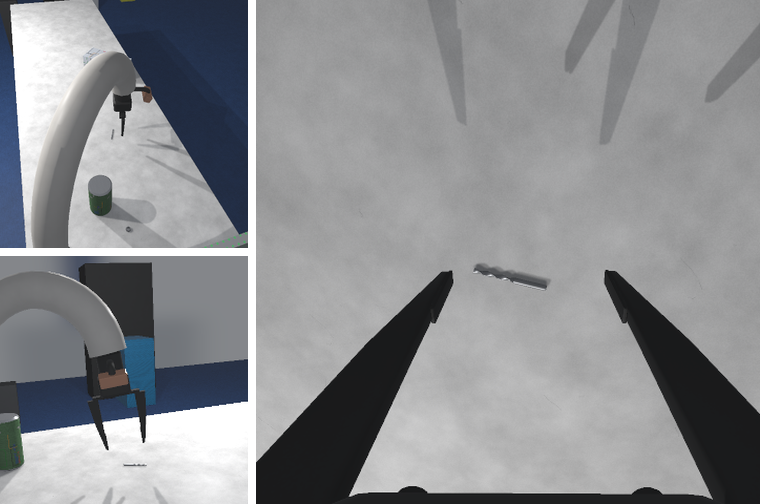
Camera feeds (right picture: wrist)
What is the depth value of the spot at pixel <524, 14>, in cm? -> 18.1 cm
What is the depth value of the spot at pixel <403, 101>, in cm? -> 20.9 cm
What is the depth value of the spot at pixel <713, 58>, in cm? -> 17.1 cm
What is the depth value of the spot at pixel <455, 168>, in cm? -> 21.7 cm
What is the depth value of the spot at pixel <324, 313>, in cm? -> 27.9 cm
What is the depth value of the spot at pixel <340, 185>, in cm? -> 23.6 cm
